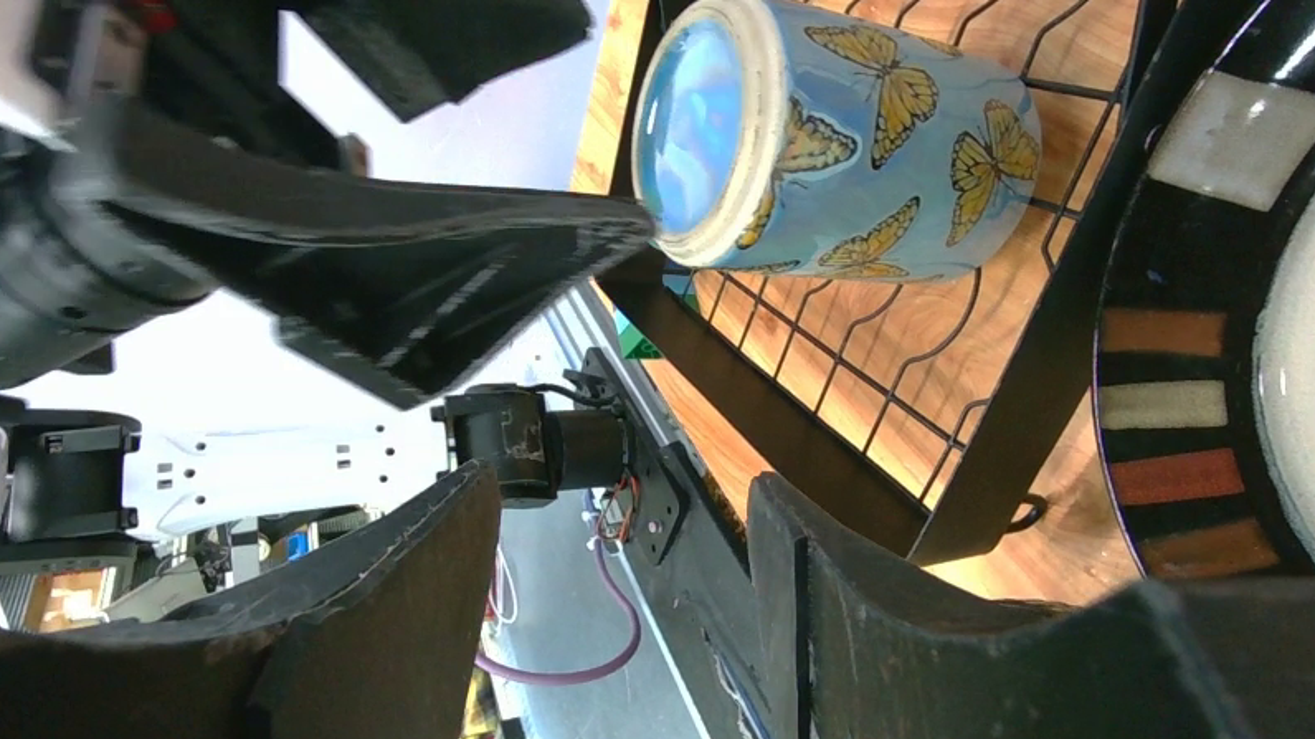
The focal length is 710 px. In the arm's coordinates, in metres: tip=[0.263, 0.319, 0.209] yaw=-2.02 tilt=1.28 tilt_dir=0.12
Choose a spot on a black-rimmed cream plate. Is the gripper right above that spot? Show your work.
Black-rimmed cream plate: pixel (1228, 381)
Where the gripper would land: (1084, 459)
Error right in the picture ≈ 0.051 m
Error up in the picture ≈ 0.021 m
Picture right, in the arm's axes = (cos(yaw), sin(yaw)) = (cos(-2.02), sin(-2.02)) = (-0.434, -0.901)
Picture up, in the arm's axes = (-sin(yaw), cos(yaw)) = (0.901, -0.434)
Move = error right · picture right + error up · picture up = 0.051 · (-0.434, -0.901) + 0.021 · (0.901, -0.434) = (-0.003, -0.055) m
Target = tip + move = (0.263, 0.319) + (-0.003, -0.055) = (0.260, 0.264) m
Distance to move = √((-0.003)² + (-0.055)²) = 0.055 m
Lined up (within 0.02 m)? 0.055 ≥ 0.02, so no
